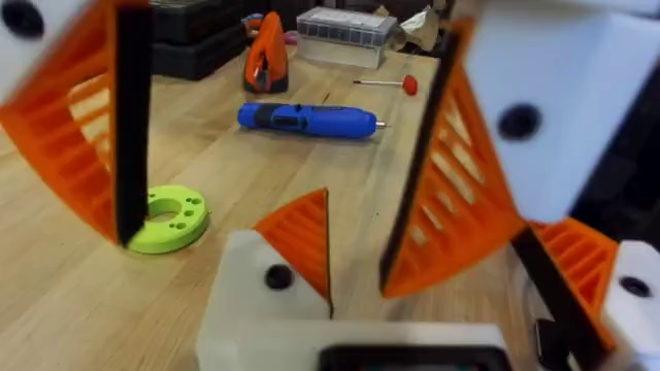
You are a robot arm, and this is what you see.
<question>How far into the scene is point (369, 337), counting from the camera?</question>
<answer>85 millimeters</answer>
<question>How far is point (209, 123) from me, looking through this camera?</question>
<answer>580 millimeters</answer>
<question>Next: depth of point (340, 166) minus depth of point (292, 350).</question>
<answer>408 millimeters</answer>
<question>How far is point (595, 326) from where the picture was taken?</question>
<answer>162 millimeters</answer>
